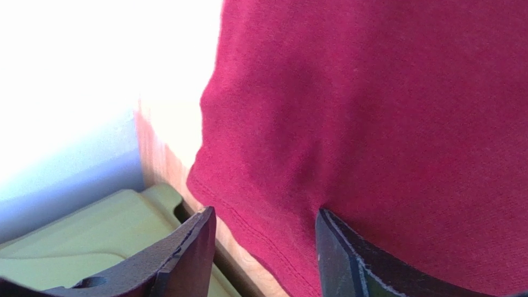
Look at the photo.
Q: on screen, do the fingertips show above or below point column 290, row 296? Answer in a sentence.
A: The fingertips appear above point column 290, row 296 in the image.
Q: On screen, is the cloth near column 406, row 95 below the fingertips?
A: No.
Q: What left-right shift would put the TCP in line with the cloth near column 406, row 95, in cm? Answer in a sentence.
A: The side offset from the fingertips to the cloth near column 406, row 95 works out to 3.9 centimetres to the right.
